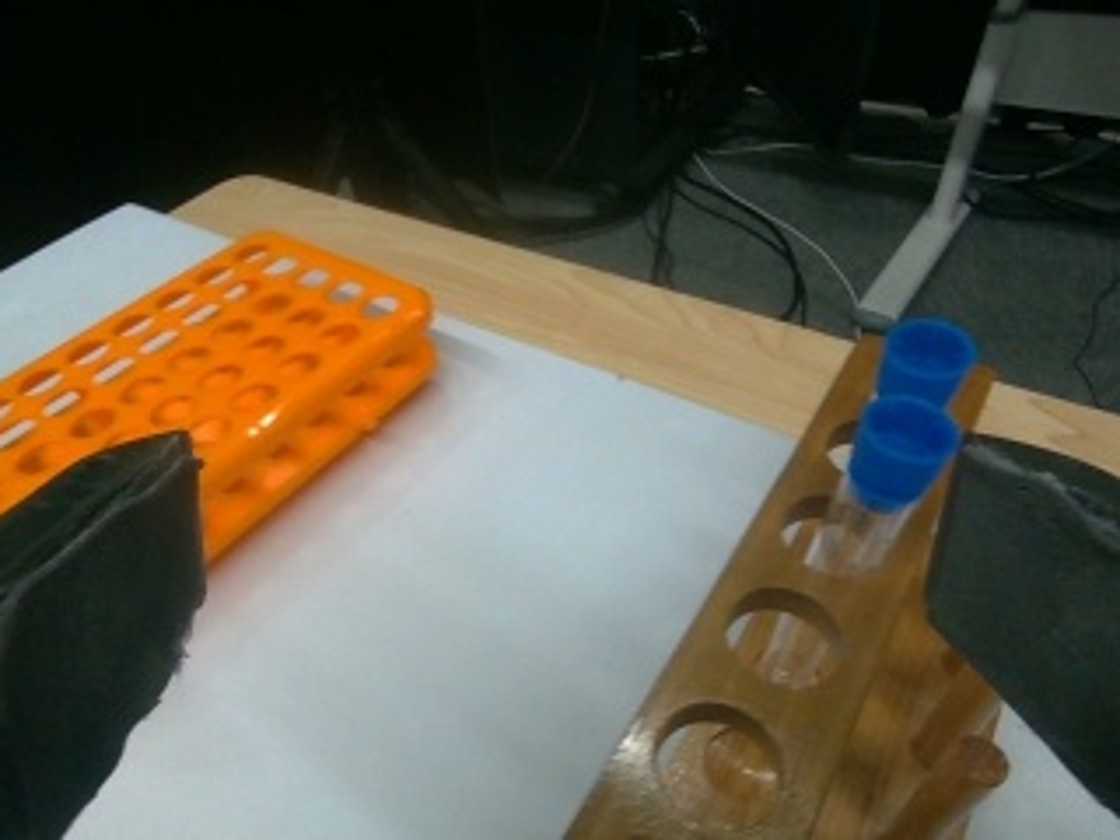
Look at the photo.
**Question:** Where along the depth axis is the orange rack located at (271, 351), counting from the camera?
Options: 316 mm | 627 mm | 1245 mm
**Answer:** 316 mm

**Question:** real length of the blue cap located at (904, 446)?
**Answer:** 21 mm

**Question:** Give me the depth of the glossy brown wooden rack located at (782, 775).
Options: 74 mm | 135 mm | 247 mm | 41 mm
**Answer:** 135 mm

